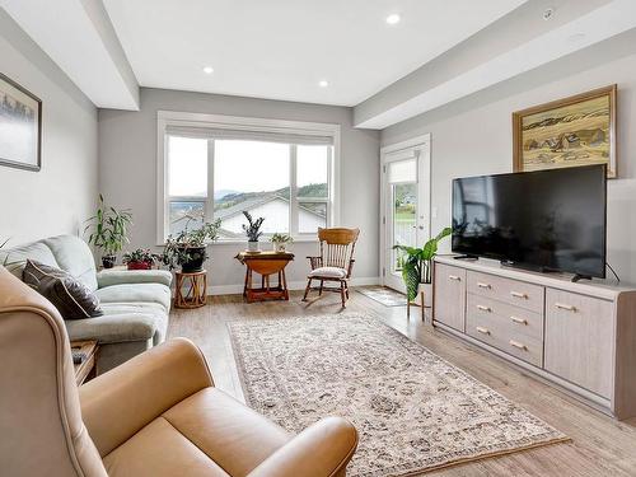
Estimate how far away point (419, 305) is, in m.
4.20
